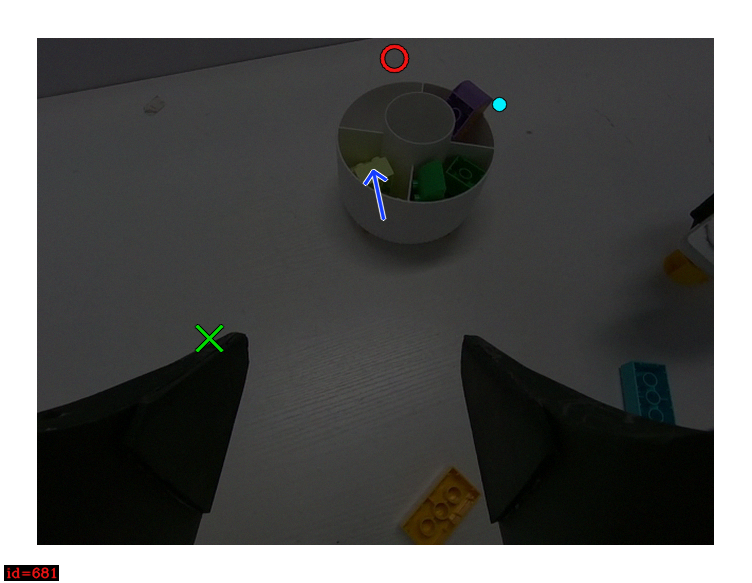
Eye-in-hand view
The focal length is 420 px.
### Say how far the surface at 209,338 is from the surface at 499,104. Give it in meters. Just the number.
0.455

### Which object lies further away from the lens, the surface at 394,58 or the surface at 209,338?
surface at 394,58

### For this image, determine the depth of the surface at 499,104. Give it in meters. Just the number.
0.535

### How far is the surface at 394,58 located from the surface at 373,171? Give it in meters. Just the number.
0.288

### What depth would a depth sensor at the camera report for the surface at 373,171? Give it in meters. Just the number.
0.371

